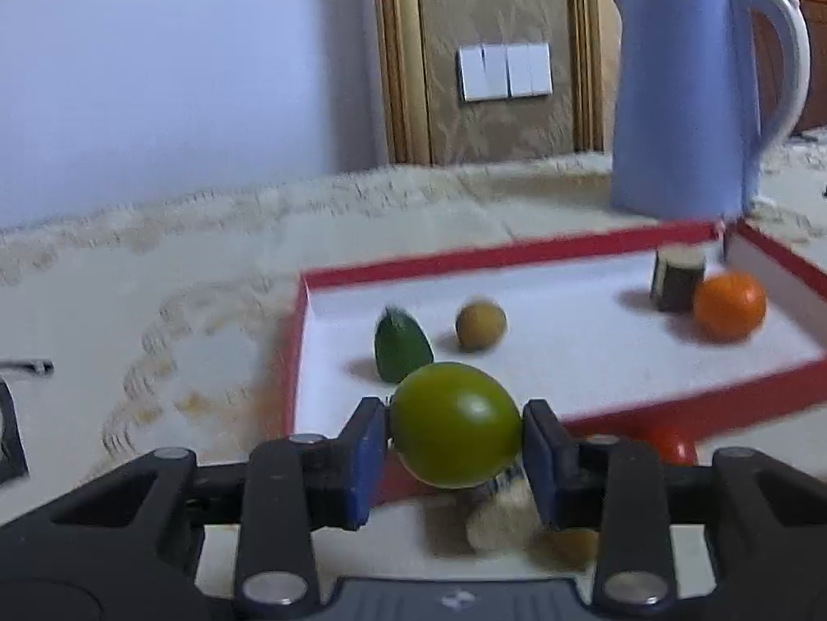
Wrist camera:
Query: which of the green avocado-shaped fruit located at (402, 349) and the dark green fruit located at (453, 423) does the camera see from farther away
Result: the green avocado-shaped fruit
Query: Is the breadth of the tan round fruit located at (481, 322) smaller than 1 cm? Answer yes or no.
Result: no
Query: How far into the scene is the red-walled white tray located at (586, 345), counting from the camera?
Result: 34.9 cm
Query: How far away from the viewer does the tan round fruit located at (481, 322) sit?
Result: 34.1 cm
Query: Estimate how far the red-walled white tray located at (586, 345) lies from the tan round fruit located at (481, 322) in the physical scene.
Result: 6.4 cm
